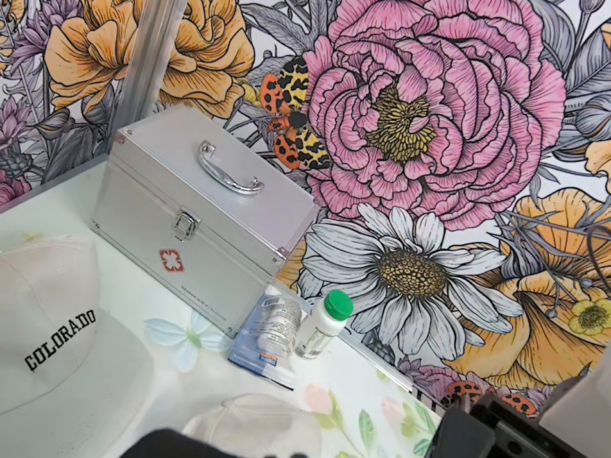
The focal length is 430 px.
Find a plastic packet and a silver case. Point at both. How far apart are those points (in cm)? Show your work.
Plastic packet: at (261, 349), depth ~ 59.2 cm
Silver case: at (167, 208), depth ~ 54.3 cm
Offset across the image ~ 21.2 cm
Depth offset = 59.2 - 54.3 = 4.9 cm
Distance = sqrt(offset across the image**2 + depth offset**2) = sqrt(21.2**2 + 4.9**2) = 21.8 cm
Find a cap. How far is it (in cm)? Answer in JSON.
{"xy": [22, 368], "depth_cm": 42.1}
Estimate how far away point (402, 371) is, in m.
0.792
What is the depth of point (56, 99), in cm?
56.4
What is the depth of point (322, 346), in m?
0.623
